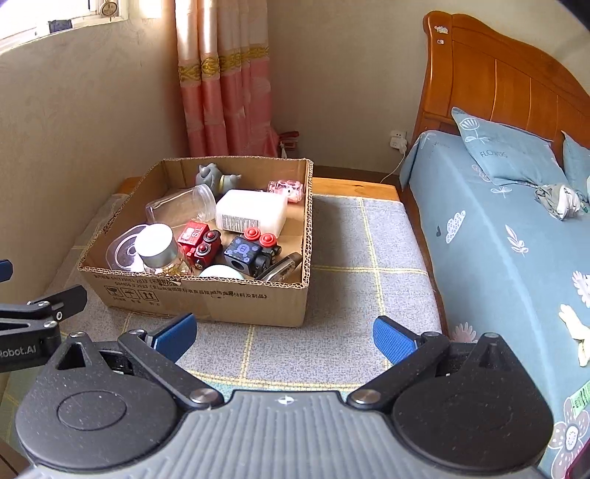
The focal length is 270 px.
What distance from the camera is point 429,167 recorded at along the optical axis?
981 millimetres

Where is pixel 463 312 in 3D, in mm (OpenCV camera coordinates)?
(503, 169, 653)

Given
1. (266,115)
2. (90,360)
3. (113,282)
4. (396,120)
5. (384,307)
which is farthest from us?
(396,120)

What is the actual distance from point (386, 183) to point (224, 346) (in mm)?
1367

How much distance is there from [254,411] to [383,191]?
1.586 ft

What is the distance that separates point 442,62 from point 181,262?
1.273 m

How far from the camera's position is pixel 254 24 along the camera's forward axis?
70.0 centimetres

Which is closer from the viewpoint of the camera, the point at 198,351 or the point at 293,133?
the point at 198,351

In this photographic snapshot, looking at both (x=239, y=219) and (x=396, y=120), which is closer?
(x=239, y=219)

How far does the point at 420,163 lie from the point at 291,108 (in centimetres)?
67.7

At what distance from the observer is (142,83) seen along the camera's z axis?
48.3 cm

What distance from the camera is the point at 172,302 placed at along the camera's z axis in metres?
0.263

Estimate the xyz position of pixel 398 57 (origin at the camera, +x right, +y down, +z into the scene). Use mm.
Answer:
(523, -919, 965)

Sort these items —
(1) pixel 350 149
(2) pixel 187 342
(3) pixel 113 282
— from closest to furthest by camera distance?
(2) pixel 187 342, (3) pixel 113 282, (1) pixel 350 149

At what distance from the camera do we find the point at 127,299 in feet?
0.881

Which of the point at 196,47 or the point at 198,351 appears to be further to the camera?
the point at 196,47

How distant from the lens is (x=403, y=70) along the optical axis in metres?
1.009

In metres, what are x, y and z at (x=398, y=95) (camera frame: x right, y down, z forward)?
(0.552, -0.778, 1.110)

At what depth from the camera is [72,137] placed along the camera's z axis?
325 millimetres

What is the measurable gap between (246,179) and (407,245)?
0.889ft

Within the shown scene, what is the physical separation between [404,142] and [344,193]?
106.7 cm

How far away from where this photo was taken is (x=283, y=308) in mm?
257

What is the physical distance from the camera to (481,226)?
61.4cm
